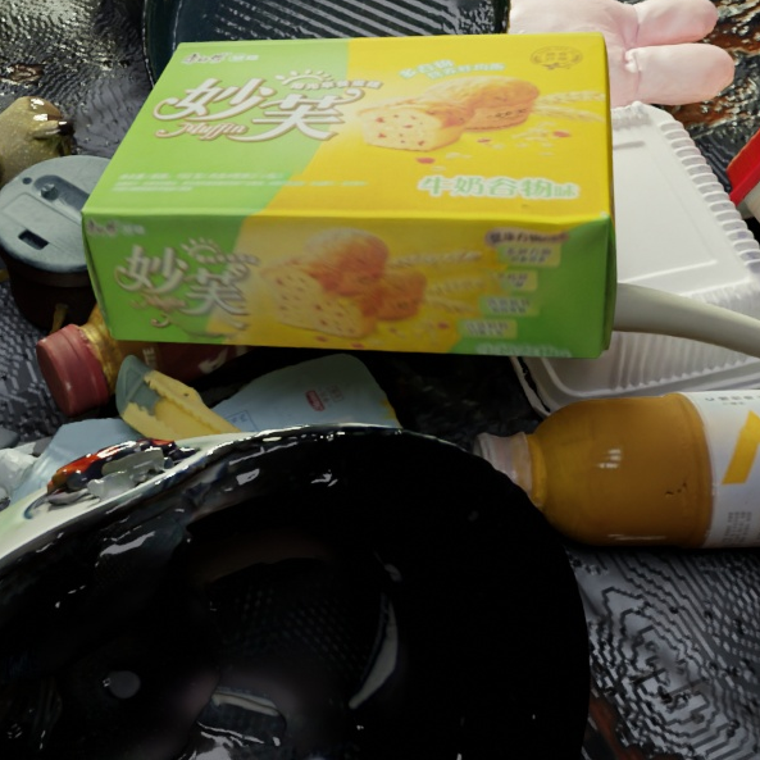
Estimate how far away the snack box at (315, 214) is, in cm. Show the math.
Endpoints: (82, 210), (612, 207)
Actual size ≈ 23.4 cm
Size in the image = √((612 − 82)² + (210 − 207)²) = 530 px
Focal length ≈ 1180 px
Depth = focal length × actual size ÷ size in the image = 1180 × 23.4 ÷ 530 = 52.1 cm
